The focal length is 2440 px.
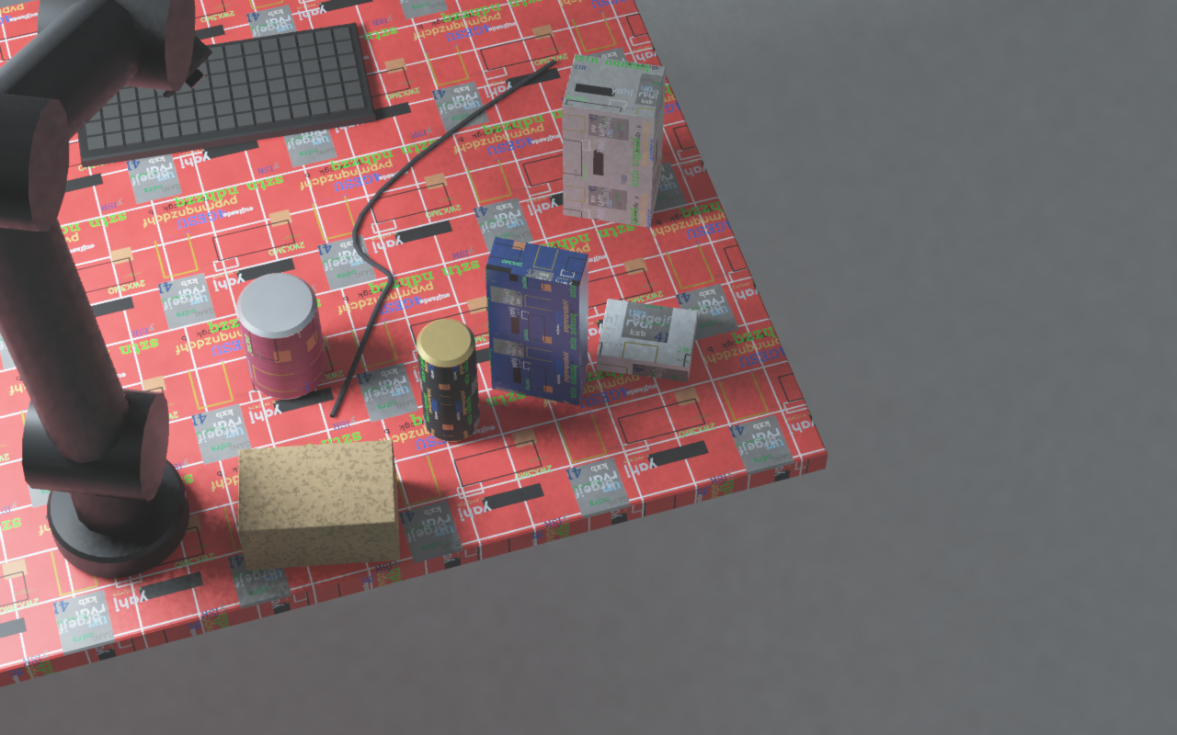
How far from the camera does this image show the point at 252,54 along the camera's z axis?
2.538 m

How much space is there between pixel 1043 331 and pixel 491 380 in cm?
141.2

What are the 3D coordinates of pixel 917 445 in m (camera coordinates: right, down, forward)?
(0.459, 0.108, 3.398)

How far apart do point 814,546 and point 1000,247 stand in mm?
590

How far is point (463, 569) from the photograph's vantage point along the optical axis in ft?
10.780

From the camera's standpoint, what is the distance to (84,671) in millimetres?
3198

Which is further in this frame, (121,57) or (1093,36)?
(1093,36)

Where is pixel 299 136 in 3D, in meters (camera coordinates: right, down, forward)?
(-0.296, -0.237, 2.496)

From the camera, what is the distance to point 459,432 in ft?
7.459

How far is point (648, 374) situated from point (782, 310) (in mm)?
1223

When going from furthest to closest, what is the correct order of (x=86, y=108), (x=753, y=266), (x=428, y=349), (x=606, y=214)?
(x=753, y=266)
(x=606, y=214)
(x=428, y=349)
(x=86, y=108)

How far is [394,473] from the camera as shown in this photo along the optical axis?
7.209ft

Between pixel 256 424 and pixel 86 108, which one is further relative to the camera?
pixel 256 424

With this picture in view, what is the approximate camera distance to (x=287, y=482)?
2.182 meters

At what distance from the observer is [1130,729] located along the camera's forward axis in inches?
124.24

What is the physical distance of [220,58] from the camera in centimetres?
253.2

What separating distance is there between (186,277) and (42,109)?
70.4 cm
